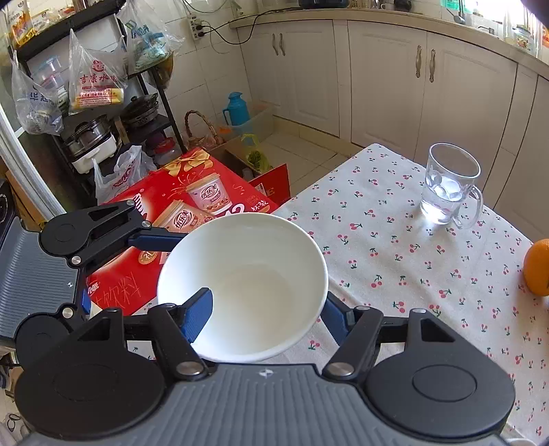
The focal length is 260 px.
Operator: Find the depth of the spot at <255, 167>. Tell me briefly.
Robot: 52.2 in, roughly.
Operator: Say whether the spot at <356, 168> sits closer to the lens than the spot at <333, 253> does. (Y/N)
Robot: N
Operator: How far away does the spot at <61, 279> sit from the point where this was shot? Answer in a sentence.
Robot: It's 4.8 in away.
